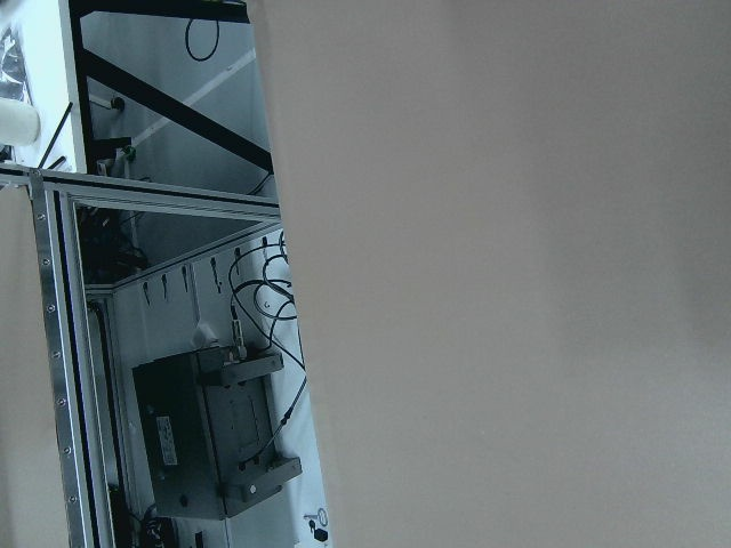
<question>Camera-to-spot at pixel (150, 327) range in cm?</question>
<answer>The spot at pixel (150, 327) sits about 108.4 centimeters away.</answer>
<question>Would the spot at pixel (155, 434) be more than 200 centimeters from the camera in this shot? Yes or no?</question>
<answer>no</answer>
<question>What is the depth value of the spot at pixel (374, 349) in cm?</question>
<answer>Around 44.3 centimeters.</answer>
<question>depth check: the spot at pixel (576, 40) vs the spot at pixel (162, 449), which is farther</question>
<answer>That's the spot at pixel (162, 449).</answer>
